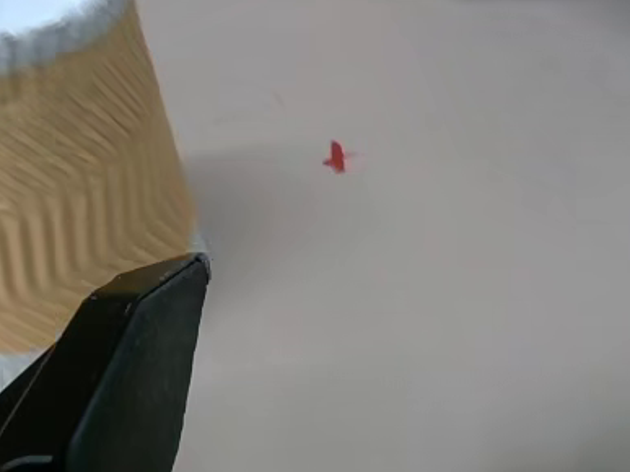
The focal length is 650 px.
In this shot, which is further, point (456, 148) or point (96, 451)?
point (456, 148)

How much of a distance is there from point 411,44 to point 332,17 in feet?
0.126

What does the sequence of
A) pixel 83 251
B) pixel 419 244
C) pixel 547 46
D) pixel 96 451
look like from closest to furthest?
1. pixel 96 451
2. pixel 83 251
3. pixel 419 244
4. pixel 547 46

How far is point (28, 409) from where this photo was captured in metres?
0.065

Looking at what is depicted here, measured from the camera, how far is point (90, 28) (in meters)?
0.119

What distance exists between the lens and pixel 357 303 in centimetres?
17.2

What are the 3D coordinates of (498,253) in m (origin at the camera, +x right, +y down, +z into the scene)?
(0.055, 0.005, 0.188)

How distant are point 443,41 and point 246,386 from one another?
18.6 centimetres

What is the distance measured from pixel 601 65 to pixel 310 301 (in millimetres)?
180

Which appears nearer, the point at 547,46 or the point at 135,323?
the point at 135,323

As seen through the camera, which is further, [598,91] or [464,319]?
[598,91]

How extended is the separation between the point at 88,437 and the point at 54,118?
0.074 metres

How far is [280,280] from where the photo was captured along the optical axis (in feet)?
0.579

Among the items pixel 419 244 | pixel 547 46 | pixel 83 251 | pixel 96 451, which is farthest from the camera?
pixel 547 46

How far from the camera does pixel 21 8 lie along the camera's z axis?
0.115 m

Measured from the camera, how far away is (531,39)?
0.280 metres

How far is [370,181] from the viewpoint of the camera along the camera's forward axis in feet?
0.683

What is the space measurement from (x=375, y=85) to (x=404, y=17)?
0.060 m

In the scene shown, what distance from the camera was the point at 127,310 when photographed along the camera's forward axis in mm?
76

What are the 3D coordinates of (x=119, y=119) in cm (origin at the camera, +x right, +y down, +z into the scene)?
(-3.9, -2.3, 13.1)

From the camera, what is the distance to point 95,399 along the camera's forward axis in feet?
0.214

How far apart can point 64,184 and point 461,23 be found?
21.4 centimetres

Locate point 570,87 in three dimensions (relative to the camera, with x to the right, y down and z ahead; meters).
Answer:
(0.104, -0.061, 0.254)
